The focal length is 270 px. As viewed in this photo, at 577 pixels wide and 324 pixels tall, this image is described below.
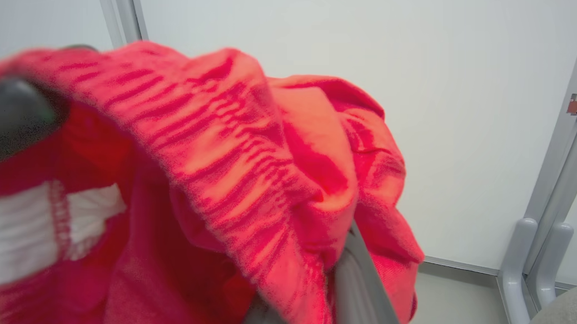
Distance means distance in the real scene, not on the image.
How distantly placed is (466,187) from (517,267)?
0.23 meters

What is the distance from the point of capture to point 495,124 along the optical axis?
49.5 centimetres

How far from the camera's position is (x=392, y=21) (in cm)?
50.7

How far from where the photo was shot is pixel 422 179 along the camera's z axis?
59.5 cm

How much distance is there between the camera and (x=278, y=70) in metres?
0.64

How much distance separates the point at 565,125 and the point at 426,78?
0.873 ft

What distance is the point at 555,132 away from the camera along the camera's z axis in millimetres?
457

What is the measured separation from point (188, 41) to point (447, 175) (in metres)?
0.70

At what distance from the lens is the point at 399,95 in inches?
21.64

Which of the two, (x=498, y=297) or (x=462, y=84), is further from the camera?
(x=498, y=297)

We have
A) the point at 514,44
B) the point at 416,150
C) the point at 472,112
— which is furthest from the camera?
the point at 416,150

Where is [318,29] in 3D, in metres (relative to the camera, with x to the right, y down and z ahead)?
(0.063, -0.276, 0.570)

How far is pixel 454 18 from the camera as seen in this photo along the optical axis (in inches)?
18.22

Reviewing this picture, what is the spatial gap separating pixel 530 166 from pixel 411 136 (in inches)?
9.30

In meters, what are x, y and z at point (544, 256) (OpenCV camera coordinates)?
(0.558, 0.207, 0.527)

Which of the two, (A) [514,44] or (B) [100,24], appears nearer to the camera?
(A) [514,44]

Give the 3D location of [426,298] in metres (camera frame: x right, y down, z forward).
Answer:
(0.340, 0.339, 0.628)

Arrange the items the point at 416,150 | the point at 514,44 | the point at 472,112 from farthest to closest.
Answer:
the point at 416,150 → the point at 472,112 → the point at 514,44

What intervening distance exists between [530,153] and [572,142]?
0.07 metres

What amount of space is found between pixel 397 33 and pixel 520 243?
20.56 inches

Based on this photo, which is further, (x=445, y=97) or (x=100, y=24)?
(x=100, y=24)

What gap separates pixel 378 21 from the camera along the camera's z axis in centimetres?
51.8

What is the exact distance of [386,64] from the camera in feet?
1.77
